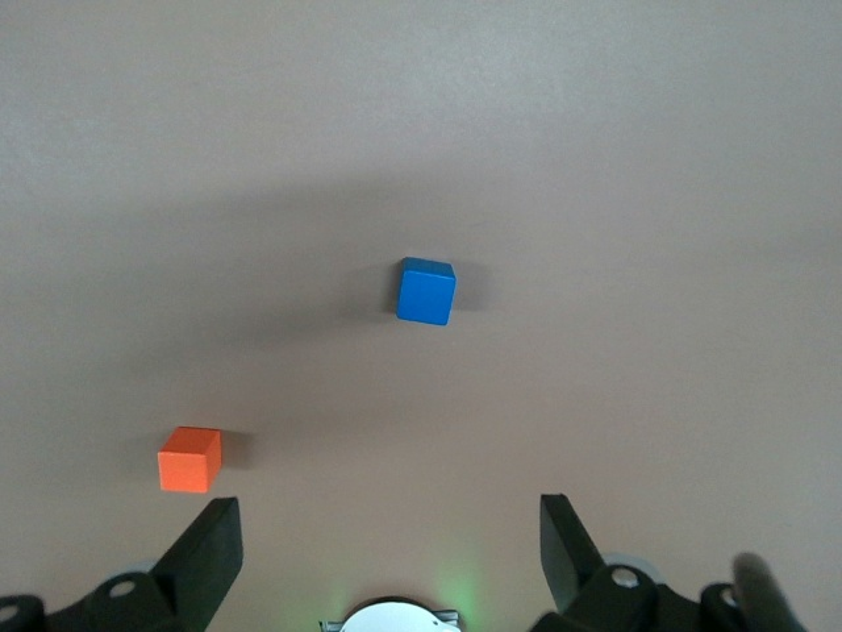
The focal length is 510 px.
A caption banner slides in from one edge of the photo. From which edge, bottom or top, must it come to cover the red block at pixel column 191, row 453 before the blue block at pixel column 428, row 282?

bottom

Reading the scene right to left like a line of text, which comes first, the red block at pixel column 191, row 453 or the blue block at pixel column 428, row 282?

the blue block

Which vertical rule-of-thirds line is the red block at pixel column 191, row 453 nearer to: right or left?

left

